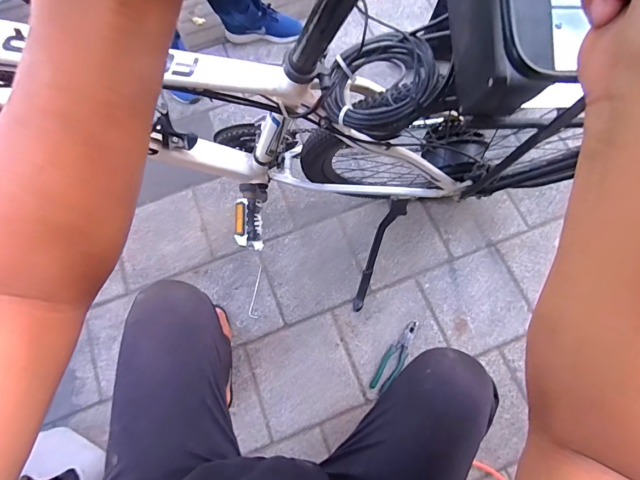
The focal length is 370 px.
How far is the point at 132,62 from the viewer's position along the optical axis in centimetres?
20.8

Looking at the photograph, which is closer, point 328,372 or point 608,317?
point 608,317

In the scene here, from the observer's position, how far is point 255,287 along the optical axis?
1.048 meters

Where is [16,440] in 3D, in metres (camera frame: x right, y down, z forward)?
(-0.187, 0.123, 0.235)

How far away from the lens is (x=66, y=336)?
28.1 centimetres

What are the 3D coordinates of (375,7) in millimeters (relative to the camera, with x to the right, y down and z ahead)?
(204, -846, 1363)

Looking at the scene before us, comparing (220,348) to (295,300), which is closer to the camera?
(220,348)

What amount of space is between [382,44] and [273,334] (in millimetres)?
762

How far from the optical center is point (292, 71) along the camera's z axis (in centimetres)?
42.6

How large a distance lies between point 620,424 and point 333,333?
2.635 feet

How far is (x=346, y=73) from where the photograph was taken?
0.483m

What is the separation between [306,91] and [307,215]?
2.132ft

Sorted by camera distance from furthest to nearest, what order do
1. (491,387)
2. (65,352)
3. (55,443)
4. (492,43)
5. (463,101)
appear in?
(55,443)
(491,387)
(463,101)
(492,43)
(65,352)

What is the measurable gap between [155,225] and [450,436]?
3.153 ft

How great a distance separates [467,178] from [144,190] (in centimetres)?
91.0

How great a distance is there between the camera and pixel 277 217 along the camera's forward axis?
3.604 feet

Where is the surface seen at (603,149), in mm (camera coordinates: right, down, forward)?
(148, -47, 193)

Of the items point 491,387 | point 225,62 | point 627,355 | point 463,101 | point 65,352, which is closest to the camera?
point 627,355

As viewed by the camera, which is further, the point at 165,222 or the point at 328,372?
the point at 165,222

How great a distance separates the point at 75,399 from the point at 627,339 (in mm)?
1150

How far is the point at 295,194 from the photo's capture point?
1132 millimetres

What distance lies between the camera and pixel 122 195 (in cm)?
25.4

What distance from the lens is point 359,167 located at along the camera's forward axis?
897 mm
